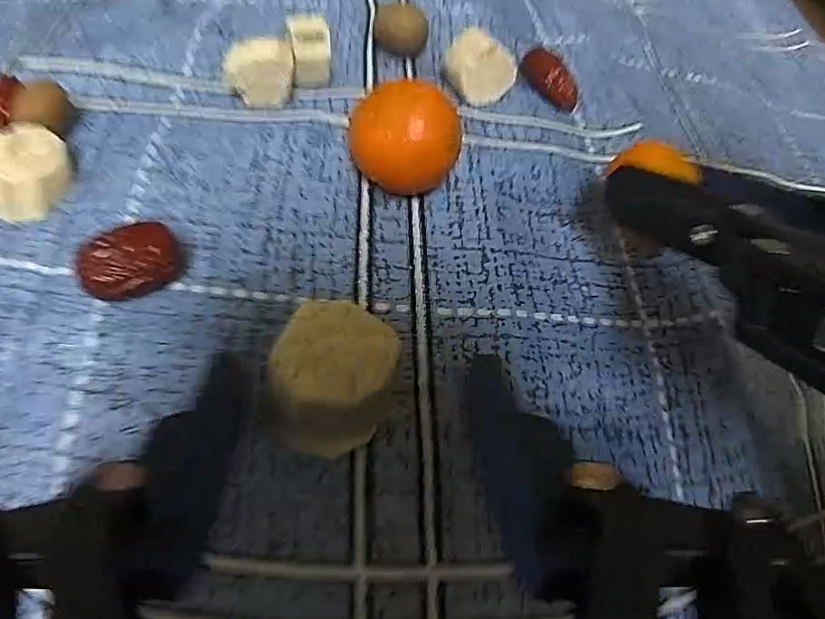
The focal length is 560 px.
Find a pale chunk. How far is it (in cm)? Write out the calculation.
Position in the image: (335, 371)
Endpoints: (266, 379), (399, 379)
Size in pixels = 399 − 266 = 133 px
Real size ≈ 2.7 cm
Distance = focal length × real size / size in pixels = 560 × 2.7 / 133 = 11.4 cm
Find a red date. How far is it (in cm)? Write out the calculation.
Position in the image: (129, 261)
Endpoints: (117, 226), (144, 296)
Size in pixels = √((144 − 117)² + (296 − 226)²) = 75 px
Real size ≈ 1.9 cm
Distance = focal length × real size / size in pixels = 560 × 1.9 / 75 = 14.2 cm
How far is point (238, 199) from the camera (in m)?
0.17
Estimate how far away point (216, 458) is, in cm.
8.2
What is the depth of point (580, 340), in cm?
14.8
